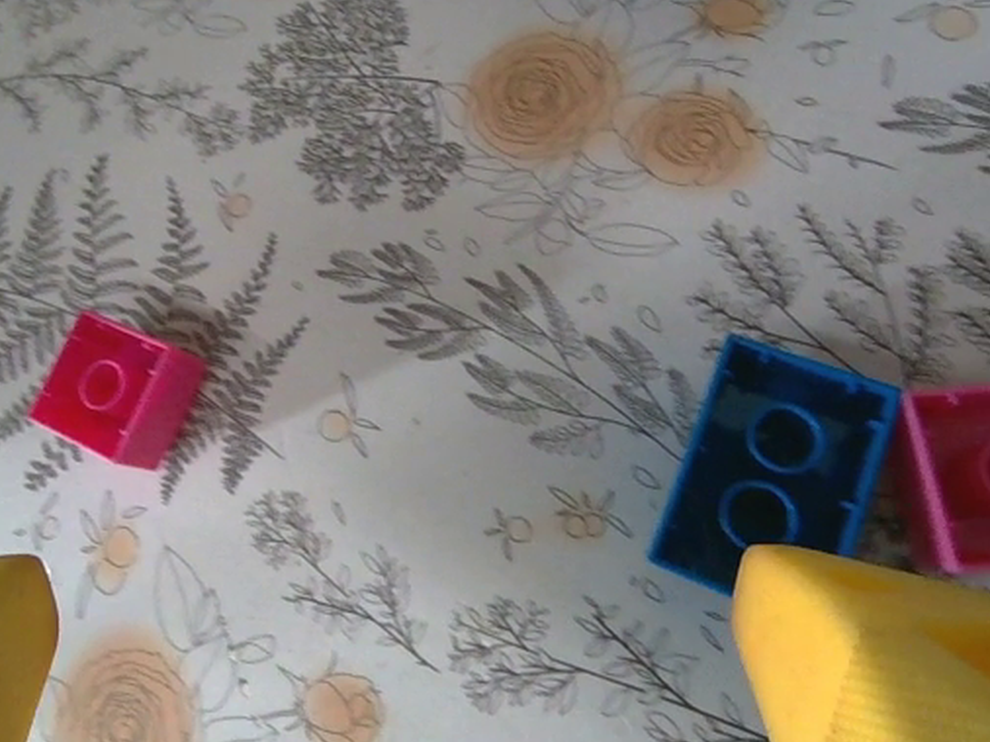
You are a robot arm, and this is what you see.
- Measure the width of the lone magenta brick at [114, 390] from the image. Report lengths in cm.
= 3.7
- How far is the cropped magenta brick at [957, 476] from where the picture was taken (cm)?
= 14.0
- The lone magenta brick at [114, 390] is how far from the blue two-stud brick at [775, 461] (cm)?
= 15.3
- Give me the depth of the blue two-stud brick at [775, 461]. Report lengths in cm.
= 14.9
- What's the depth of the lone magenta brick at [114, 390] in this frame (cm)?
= 19.4
